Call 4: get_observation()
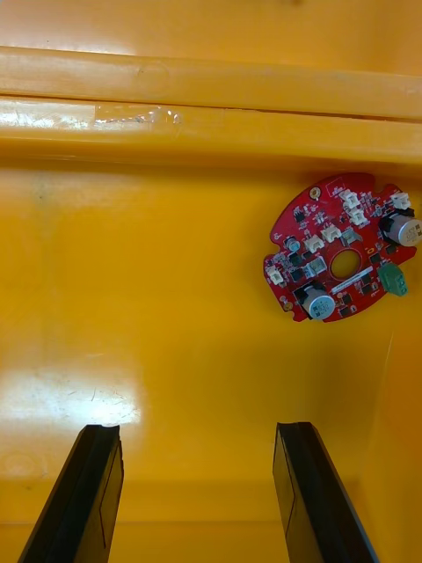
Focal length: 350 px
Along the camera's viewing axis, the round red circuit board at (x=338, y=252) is 7.9 inches out.
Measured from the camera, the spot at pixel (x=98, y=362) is 8.8 inches away.
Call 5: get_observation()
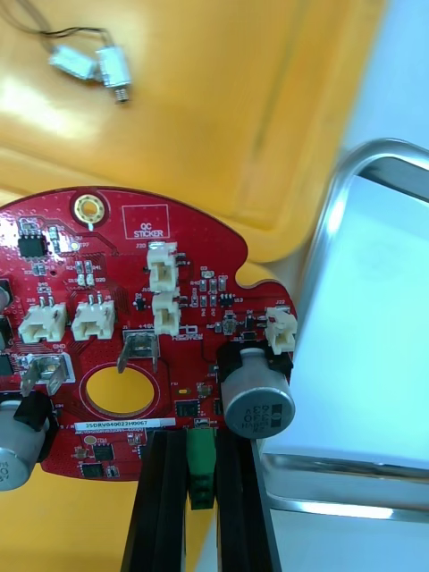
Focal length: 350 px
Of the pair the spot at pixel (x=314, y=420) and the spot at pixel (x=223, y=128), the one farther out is the spot at pixel (x=314, y=420).
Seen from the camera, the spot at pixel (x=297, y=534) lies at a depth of 11.4 inches.
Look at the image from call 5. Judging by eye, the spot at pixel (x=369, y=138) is 9.5 inches from the camera.
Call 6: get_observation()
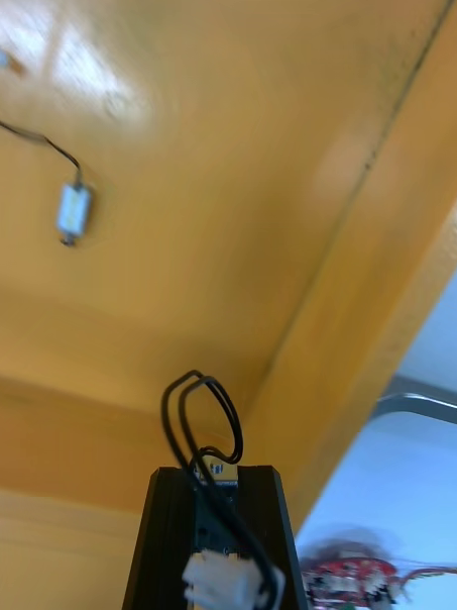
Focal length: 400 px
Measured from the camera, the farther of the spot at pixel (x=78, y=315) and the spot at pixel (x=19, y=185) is the spot at pixel (x=78, y=315).
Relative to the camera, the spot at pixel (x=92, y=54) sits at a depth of 6.3 inches.
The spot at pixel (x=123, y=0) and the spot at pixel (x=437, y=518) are 15.0 inches apart.
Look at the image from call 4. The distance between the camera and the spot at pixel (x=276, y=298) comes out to 8.6 inches.
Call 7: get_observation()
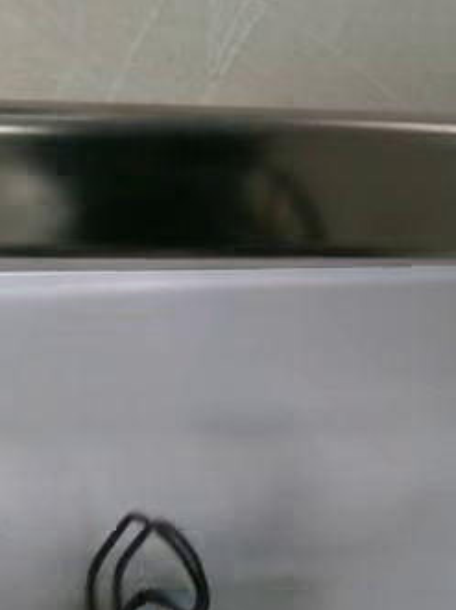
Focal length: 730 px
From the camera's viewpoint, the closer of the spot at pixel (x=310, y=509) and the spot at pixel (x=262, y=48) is the spot at pixel (x=262, y=48).
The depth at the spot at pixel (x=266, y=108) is 3.5 inches.
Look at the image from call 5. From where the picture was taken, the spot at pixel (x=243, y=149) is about 8.8 inches away.
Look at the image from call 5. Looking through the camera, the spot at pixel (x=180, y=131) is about 8.4 inches away.
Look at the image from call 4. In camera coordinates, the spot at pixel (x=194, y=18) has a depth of 6.8 inches.
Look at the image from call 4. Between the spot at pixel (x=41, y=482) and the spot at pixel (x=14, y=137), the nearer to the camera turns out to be the spot at pixel (x=14, y=137).
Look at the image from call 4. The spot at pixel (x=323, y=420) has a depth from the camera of 9.7 inches.
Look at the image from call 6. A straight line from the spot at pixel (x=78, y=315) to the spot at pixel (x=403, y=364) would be 7.7 inches long.
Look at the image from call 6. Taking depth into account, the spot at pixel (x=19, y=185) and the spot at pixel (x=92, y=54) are 2.6 inches apart.
